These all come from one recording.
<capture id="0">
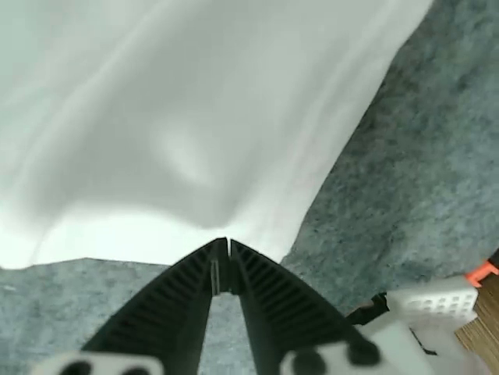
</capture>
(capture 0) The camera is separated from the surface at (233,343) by 0.200 m.
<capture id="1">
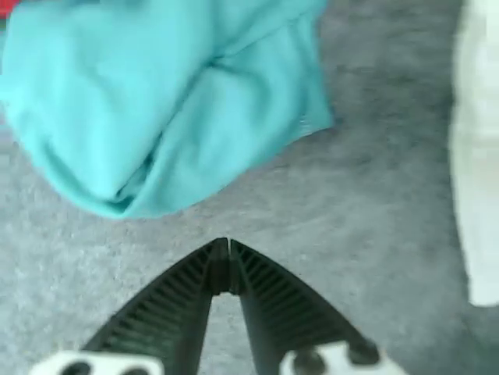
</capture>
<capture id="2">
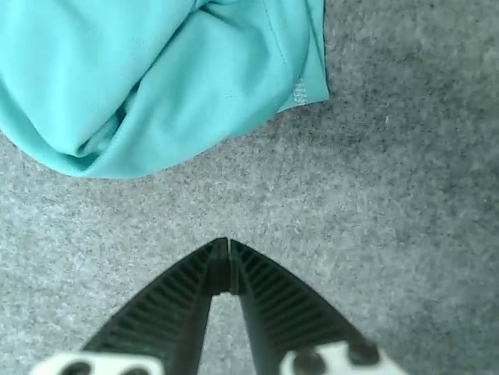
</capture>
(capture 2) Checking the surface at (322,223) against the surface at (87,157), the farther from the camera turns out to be the surface at (322,223).
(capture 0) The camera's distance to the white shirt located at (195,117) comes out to 0.115 m.
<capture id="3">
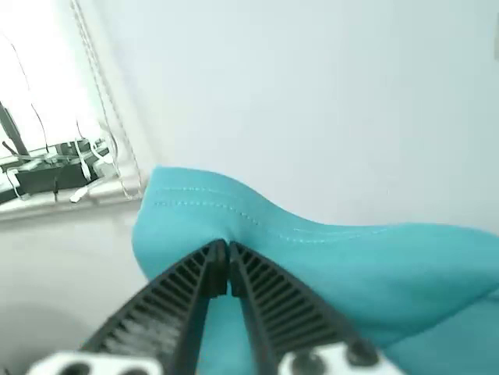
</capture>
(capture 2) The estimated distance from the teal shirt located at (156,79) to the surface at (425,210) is 0.160 m.
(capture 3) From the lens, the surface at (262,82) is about 0.524 m away.
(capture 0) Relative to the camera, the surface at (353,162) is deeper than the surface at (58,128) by 0.037 m.
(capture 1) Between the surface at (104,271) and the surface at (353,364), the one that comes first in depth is the surface at (353,364).
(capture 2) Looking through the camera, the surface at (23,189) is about 0.213 m away.
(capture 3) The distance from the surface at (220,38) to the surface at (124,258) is 0.450 m.
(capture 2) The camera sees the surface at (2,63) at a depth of 0.146 m.
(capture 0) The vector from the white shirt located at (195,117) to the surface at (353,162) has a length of 0.067 m.
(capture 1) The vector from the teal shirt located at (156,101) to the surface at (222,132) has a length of 0.035 m.
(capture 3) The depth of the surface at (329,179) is 0.557 m.
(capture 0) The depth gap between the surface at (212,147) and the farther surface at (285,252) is 0.043 m.
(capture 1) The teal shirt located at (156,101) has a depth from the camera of 0.162 m.
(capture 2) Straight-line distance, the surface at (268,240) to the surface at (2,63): 0.155 m.
